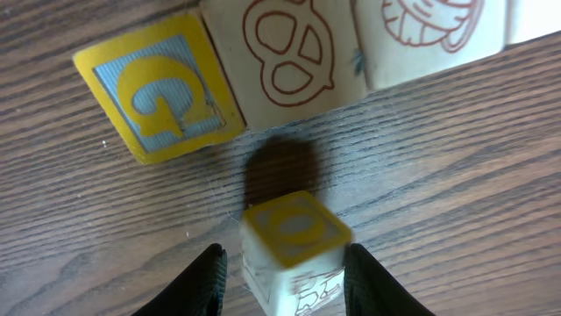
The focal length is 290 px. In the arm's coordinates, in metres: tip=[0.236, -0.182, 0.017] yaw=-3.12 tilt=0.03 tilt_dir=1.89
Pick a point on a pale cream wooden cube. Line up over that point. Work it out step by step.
Pale cream wooden cube: at (296, 237)
Where the gripper would land: (278, 259)
Gap right in the image ≈ 0.006 m
Gap up in the image ≈ 0.008 m
Image right, in the arm's axes = (cos(yaw), sin(yaw)) = (cos(-3.12), sin(-3.12)) = (-1.000, -0.022)
Image up, in the arm's axes = (-sin(yaw), cos(yaw)) = (0.022, -1.000)
Move = gap right × image right + gap up × image up = 0.006 × (-1.000, -0.022) + 0.008 × (0.022, -1.000) = (-0.006, -0.008) m
Target = tip + move = (0.236, -0.182) + (-0.006, -0.008) = (0.230, -0.190) m
Length of the move = √((-0.006)² + (-0.008)²) = 0.010 m
Lined up to begin with (within 0.02 m)? 0.010 < 0.02, so yes
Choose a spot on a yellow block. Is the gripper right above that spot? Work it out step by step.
Yellow block: at (151, 71)
Where the gripper would land: (278, 259)
Gap right in the image ≈ -0.028 m
Gap up in the image ≈ 0.063 m
Image right, in the arm's axes = (cos(yaw), sin(yaw)) = (cos(-3.12), sin(-3.12)) = (-1.000, -0.022)
Image up, in the arm's axes = (-sin(yaw), cos(yaw)) = (0.022, -1.000)
Move = gap right × image right + gap up × image up = -0.028 × (-1.000, -0.022) + 0.063 × (0.022, -1.000) = (0.029, -0.062) m
Target = tip + move = (0.236, -0.182) + (0.029, -0.062) = (0.265, -0.244) m
Length of the move = √(0.029² + (-0.062)²) = 0.068 m
Lined up (within 0.02 m)? 0.068 ≥ 0.02, so no
